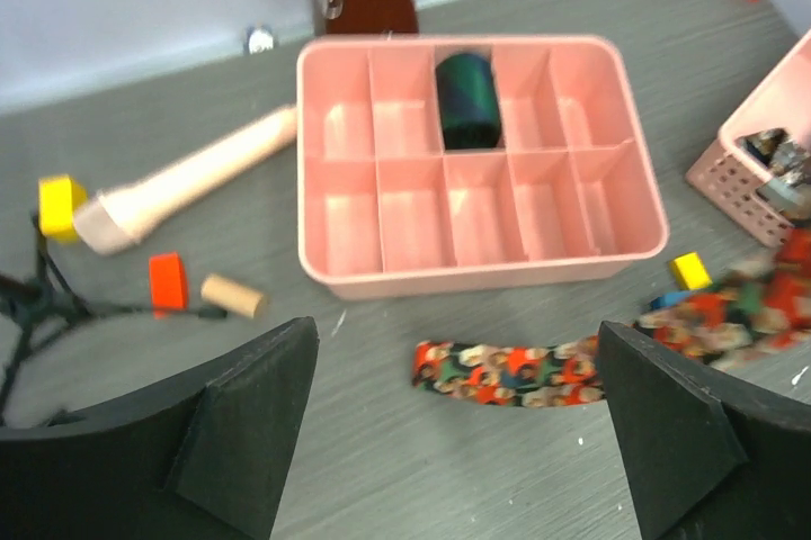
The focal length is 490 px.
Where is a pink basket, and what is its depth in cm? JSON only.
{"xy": [429, 219], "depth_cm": 48.5}
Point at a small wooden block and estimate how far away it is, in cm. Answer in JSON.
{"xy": [61, 191], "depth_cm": 43.1}
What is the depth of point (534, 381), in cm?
37.3
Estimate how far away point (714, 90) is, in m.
0.586
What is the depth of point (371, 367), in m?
0.434
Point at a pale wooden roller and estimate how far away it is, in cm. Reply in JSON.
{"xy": [223, 293], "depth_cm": 41.9}
